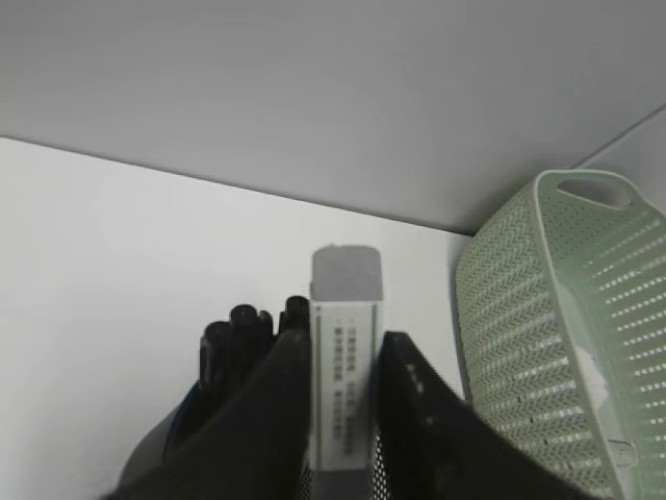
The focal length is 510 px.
**Which object, the spot at (471, 479) or the eraser located at (346, 278), has more distance to the camera?
A) the eraser located at (346, 278)
B) the spot at (471, 479)**
A)

**Which of the spot at (530, 35) and the spot at (136, 152) is the camera farther from?
A) the spot at (530, 35)
B) the spot at (136, 152)**
B)

**Estimate depth: the spot at (639, 225).
A) 14.6in
B) 22.1in**
A)

**Who's farther from the camera here, the spot at (398, 27) or the spot at (387, 415)?
A) the spot at (398, 27)
B) the spot at (387, 415)**
A)

**Roughly how far is the spot at (530, 35) from the eraser located at (346, 278) in the actual scene?
A) 7.5in
B) 17.3in
C) 11.4in
D) 26.3in**
A)

**Please tell me the depth of the spot at (205, 97) as seen from the camera.
A) 18.7in
B) 9.8in**
B)

**How far are the spot at (398, 27) and the spot at (639, 225) from each other?
A) 2.6in
B) 10.1in
C) 5.1in
D) 20.0in**
B)

